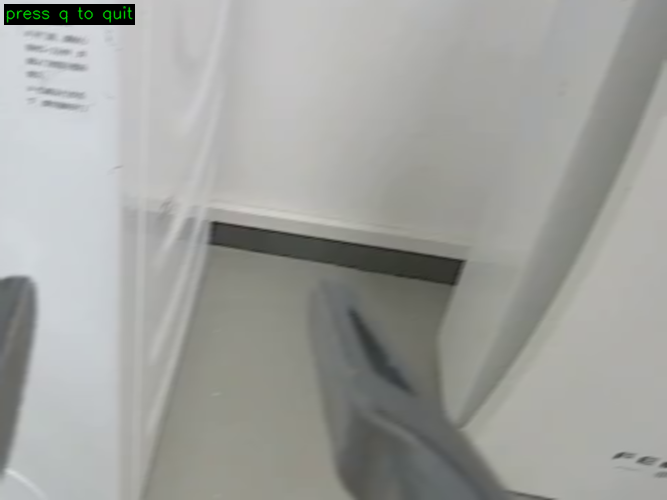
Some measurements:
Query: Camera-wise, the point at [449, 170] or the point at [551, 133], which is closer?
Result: the point at [551, 133]
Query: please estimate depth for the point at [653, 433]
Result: about 26.0 inches
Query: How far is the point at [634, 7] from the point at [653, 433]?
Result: about 14.3 inches
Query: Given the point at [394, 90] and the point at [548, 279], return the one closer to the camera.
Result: the point at [548, 279]
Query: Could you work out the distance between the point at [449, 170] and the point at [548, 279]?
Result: about 12.5 inches
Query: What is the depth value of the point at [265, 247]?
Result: about 39.3 inches
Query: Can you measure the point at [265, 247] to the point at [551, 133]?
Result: about 18.9 inches
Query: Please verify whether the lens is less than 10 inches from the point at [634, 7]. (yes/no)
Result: no
